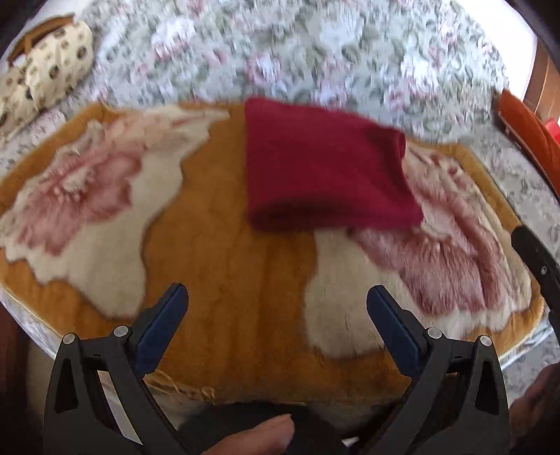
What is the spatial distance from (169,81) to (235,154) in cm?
32.1

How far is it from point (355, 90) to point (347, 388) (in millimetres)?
495

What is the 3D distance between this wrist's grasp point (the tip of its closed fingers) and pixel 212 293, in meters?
0.05

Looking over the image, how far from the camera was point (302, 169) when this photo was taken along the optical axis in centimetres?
17.9

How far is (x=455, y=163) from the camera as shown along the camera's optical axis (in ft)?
1.14

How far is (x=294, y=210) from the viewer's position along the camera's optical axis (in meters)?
0.17

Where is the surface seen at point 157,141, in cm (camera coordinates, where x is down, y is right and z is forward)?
(-13.1, -18.0, 26.9)

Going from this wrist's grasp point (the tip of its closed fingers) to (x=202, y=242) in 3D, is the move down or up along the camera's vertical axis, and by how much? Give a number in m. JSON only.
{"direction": "up", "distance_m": 0.024}

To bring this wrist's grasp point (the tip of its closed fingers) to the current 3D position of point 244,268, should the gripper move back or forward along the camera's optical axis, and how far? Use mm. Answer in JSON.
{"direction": "forward", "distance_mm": 31}

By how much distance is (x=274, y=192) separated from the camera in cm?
16.6

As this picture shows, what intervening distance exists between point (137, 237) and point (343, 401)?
0.21m

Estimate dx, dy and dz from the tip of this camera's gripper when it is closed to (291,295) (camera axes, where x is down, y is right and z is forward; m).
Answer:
(0.014, 0.010, 0.020)

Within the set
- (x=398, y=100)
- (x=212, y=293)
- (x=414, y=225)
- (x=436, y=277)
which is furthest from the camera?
(x=398, y=100)

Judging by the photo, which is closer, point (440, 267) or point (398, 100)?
point (440, 267)

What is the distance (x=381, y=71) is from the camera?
0.34 meters

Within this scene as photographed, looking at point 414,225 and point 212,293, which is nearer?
point 212,293

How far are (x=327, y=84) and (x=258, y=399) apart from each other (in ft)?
1.65

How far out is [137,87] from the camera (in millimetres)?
353

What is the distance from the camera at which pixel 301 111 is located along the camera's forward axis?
0.25m

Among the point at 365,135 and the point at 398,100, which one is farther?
the point at 398,100

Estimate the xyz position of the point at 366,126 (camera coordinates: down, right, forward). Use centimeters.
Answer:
(-12.4, 10.8, 22.5)

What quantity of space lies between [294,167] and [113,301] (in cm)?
19.0

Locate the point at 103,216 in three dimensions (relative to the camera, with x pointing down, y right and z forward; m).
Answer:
(-0.013, -0.177, 0.167)

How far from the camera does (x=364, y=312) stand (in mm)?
147

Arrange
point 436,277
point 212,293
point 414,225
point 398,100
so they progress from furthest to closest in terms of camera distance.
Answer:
point 398,100 > point 414,225 > point 436,277 > point 212,293

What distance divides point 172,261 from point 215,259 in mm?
36

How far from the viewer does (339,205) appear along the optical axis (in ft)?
0.55
